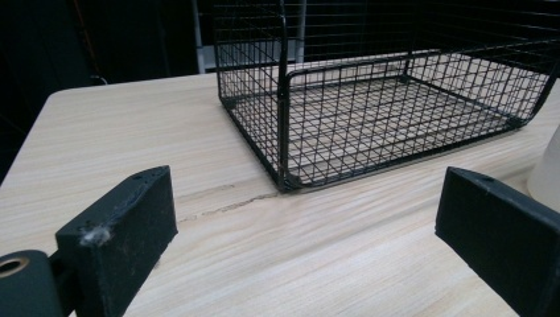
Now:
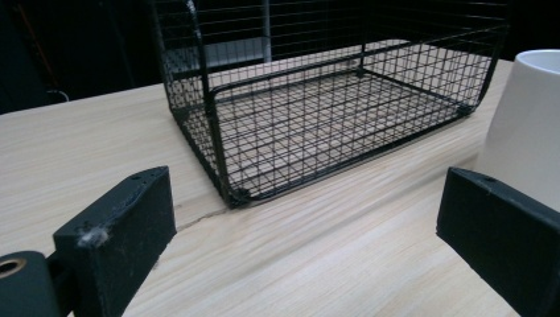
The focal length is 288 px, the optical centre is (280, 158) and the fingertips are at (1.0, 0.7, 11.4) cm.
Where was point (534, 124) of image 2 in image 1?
out of view
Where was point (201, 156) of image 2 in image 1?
[252, 142]
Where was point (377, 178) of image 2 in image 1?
[425, 180]
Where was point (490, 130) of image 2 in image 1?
[550, 144]
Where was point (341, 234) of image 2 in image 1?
[392, 228]
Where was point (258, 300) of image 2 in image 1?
[303, 283]
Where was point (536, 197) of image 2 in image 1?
out of view
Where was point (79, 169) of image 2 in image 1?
[135, 144]
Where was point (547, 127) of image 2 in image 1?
out of view
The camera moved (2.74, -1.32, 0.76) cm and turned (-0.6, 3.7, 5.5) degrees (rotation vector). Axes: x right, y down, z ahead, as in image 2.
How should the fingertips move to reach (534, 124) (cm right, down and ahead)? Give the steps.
Match in image 1: out of view, so can't triangulate
Estimated depth ≈ 18.0 cm
Right of the camera ≈ 16.1 cm
Down from the camera ≈ -2.1 cm
From the fingertips = (right, down, depth) - fingertips = (16.1, -2.1, 18.0) - (1.0, 0.7, 11.4) = (15.1, -2.8, 6.6) cm
Between the fingers? no
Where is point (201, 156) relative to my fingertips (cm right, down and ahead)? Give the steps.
Match in image 1: (252, 142)
Lens distortion: small
Without the rotation = (252, 142) rotated by (0.6, -3.7, -5.5) degrees = (232, 143)
Parallax in x = 232 - 201 = 31 px
Pixels from centre = 232 - 280 = -48 px
Depth = (focal length · move right - pixels from centre · move ahead) / parallax = (288 · 2.74 - (-48) · 0.76) / 31 = (789.12 - (-36.48)) / 31 = 825.6 / 31 = 26.6 cm
Right of the camera = (x - centre x) · depth / focal length = (201 - 280) · 26.6 / 288 = -7.3 cm
Down from the camera = (y - centre y) · depth / focal length = (156 - 158) · 26.6 / 288 = -0.2 cm
From the fingertips = (right, down, depth) - fingertips = (-7.3, -0.2, 26.6) - (1.0, 0.7, 11.4) = (-8.3, -0.9, 15.2) cm
Between the fingers? no
